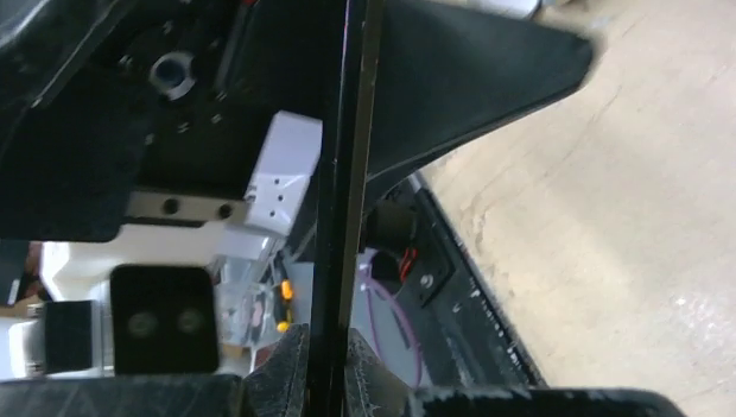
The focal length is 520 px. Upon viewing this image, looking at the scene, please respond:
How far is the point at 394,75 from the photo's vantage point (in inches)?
5.87

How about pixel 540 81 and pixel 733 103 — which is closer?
pixel 540 81

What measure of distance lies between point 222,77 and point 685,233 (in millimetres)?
340

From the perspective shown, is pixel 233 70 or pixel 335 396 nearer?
pixel 335 396

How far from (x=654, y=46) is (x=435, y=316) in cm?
33.3

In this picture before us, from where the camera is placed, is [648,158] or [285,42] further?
[648,158]

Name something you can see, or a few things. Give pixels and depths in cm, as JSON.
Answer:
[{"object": "shaft", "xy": [347, 132], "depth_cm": 8.9}]

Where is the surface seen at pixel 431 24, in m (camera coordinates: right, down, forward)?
(0.017, -0.051, 0.142)

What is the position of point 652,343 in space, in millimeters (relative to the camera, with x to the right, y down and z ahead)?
(196, 94, 371)

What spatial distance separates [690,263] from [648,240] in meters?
0.033

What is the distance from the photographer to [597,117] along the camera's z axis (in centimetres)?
44.3

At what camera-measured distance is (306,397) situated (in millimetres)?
97

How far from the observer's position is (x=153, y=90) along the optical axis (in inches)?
5.56

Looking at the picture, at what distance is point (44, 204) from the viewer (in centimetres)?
13.6

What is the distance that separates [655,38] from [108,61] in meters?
0.414

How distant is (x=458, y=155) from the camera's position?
1.977ft

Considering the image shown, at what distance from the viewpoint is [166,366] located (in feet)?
0.596

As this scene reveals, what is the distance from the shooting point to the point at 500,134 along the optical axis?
54.8cm
